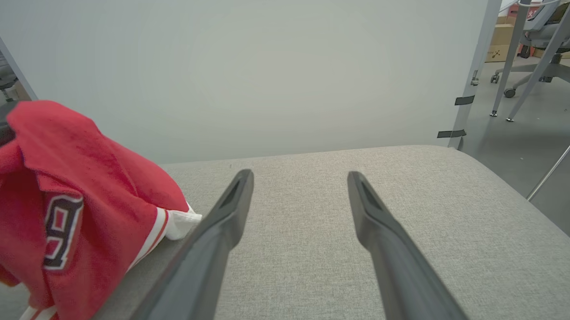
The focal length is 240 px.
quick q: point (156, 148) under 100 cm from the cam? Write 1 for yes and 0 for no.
1
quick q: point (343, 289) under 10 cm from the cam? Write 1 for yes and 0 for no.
0
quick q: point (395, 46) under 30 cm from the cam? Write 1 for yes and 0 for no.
0
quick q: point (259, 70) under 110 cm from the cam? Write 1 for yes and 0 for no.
1
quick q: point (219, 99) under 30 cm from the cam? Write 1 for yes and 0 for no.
0
